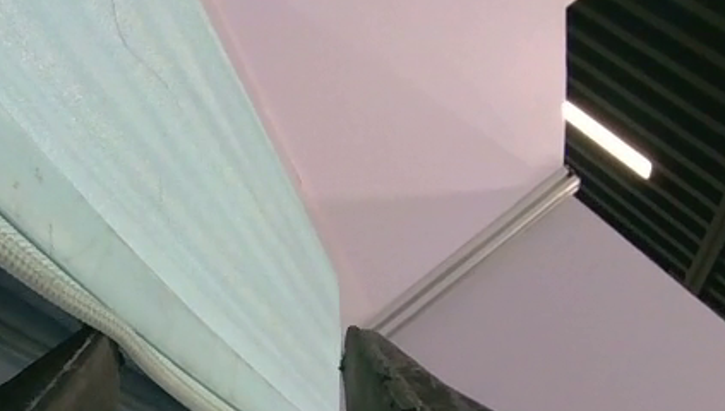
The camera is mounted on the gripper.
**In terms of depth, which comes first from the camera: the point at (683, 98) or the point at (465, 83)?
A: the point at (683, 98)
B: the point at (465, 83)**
B: the point at (465, 83)

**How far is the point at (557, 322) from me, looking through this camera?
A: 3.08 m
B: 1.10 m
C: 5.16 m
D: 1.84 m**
B: 1.10 m

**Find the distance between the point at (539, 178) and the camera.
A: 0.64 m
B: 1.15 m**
B: 1.15 m

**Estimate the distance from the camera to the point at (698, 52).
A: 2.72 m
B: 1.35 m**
A: 2.72 m

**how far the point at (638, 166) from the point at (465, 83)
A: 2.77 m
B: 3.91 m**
A: 2.77 m

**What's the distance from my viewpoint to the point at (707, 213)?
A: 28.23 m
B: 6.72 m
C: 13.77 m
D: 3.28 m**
D: 3.28 m

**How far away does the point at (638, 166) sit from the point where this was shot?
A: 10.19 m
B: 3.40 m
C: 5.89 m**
B: 3.40 m

